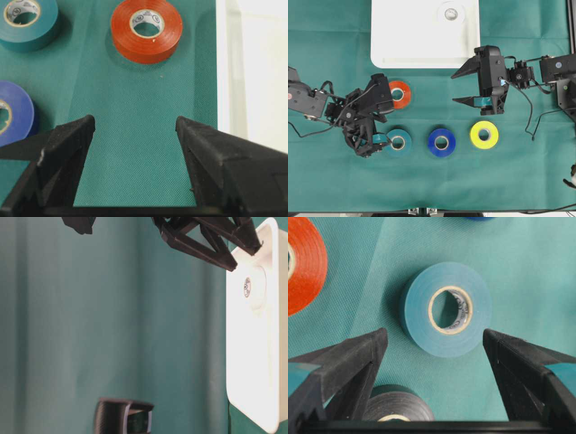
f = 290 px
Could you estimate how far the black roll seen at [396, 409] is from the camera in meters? 0.206
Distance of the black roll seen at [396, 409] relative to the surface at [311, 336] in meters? 0.080
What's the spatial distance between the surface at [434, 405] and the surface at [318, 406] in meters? 0.155
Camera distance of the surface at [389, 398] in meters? 0.204
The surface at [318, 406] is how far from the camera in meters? 0.093
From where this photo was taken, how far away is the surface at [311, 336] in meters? 0.200
